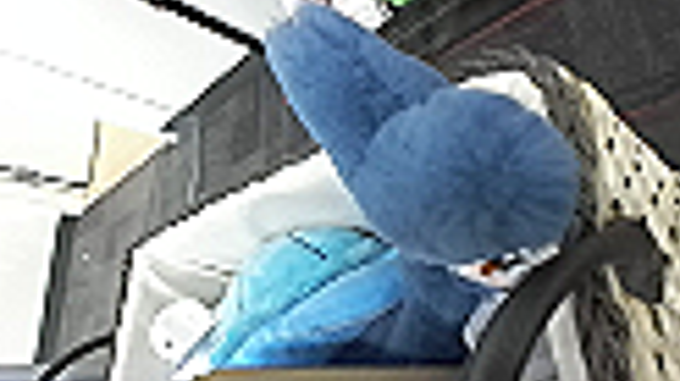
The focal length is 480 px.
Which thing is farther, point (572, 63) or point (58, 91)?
point (58, 91)

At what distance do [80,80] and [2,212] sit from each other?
1490 millimetres

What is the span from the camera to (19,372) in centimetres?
130.9

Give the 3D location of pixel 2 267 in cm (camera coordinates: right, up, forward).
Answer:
(-184.5, -42.8, 275.8)

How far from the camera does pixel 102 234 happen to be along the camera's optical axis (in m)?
2.75

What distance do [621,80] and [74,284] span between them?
307.3cm

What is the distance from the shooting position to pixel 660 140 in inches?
27.23

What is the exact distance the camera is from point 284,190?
0.33 m

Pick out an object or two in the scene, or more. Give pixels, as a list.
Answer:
- blue plush (450, 168)

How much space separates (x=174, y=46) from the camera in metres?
1.66

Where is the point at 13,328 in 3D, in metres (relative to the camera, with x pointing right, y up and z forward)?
(-1.780, -0.760, 2.733)

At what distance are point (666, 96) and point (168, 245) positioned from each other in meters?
0.73

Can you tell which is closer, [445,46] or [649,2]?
[649,2]

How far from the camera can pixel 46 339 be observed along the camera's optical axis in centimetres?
281.4

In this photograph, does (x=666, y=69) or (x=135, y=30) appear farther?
(x=135, y=30)

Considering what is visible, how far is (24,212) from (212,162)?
1.70 meters

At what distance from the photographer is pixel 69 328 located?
2824 mm

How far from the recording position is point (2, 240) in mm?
2785
